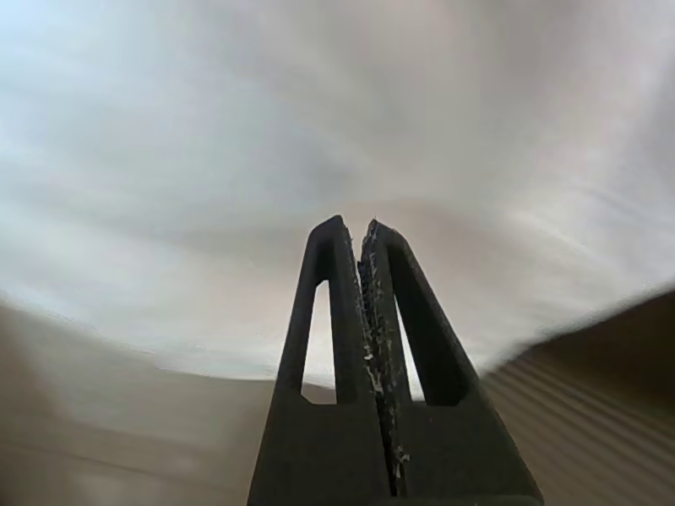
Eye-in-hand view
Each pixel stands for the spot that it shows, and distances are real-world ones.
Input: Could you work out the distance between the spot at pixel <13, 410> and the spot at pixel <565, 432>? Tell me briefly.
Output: approx 22.3 inches
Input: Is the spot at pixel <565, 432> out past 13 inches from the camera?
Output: Yes
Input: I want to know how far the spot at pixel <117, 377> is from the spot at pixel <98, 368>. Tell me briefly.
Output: It's about 0.9 inches.
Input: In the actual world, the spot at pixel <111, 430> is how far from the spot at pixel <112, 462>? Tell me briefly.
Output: About 1.6 inches apart.
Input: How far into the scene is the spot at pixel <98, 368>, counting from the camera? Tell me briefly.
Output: 24.0 inches, roughly.
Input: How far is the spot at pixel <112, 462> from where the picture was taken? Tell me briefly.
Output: The spot at pixel <112, 462> sits about 24.6 inches away.
